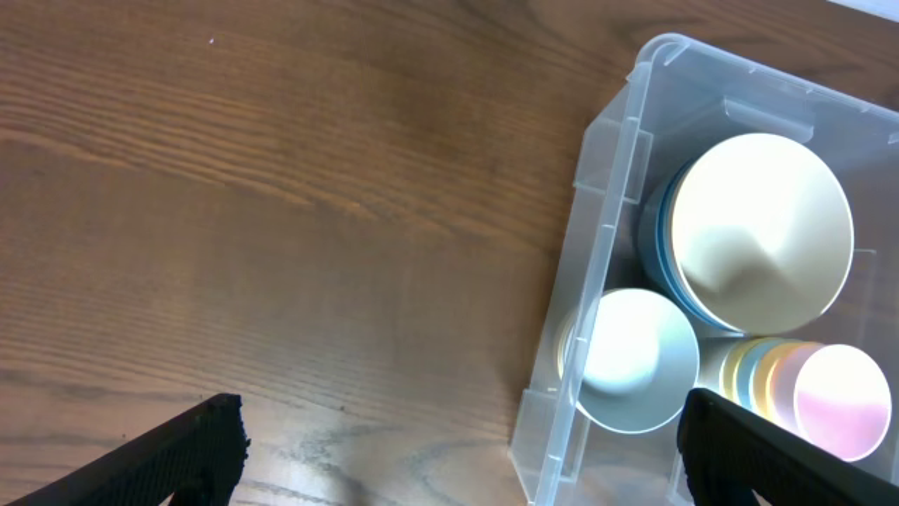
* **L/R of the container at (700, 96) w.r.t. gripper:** right
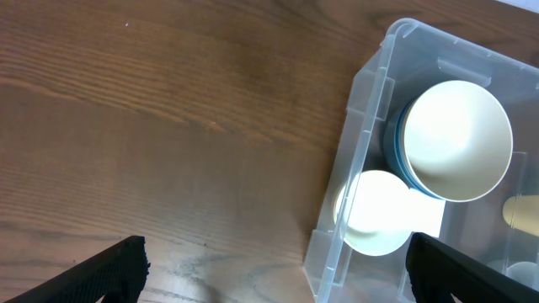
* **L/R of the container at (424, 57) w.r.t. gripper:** right
